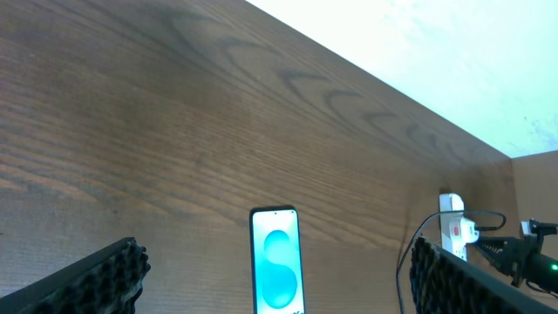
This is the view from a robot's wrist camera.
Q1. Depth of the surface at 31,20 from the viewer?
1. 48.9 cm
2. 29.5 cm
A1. 2.

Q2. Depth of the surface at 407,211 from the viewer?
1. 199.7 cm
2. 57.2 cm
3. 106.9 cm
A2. 2.

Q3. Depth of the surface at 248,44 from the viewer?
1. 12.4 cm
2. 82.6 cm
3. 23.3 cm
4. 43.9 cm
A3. 4.

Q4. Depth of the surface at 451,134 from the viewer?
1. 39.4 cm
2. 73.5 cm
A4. 2.

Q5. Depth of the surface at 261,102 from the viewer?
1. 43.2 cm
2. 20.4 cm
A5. 1.

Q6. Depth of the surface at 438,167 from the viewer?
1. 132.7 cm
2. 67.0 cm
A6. 2.

